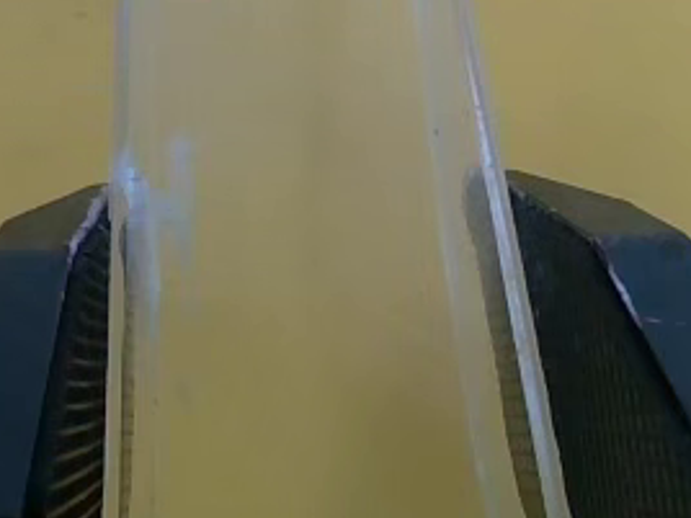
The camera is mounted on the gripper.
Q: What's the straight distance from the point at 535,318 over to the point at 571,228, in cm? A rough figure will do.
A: 1cm
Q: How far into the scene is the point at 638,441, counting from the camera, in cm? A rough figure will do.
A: 7cm
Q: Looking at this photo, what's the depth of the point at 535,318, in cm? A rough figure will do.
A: 9cm
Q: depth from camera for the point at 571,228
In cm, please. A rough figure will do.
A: 8cm
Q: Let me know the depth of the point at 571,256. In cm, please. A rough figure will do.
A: 8cm
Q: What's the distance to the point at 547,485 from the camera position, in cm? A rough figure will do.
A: 8cm
